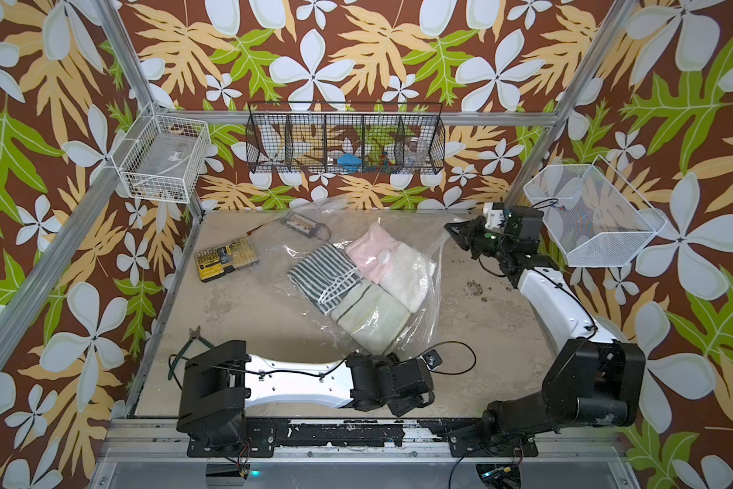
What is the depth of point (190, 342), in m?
0.907
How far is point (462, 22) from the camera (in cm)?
77.4
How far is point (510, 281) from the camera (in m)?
0.644
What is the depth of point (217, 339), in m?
0.912
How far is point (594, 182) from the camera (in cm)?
82.9
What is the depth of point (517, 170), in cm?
112.3
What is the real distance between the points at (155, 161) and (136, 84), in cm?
21.0
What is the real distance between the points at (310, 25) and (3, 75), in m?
0.602
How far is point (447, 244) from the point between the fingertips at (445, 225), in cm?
5.2
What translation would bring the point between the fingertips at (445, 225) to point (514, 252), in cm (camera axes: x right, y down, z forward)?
8.5, 6.6, -17.5
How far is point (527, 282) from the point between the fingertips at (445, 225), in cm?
28.2
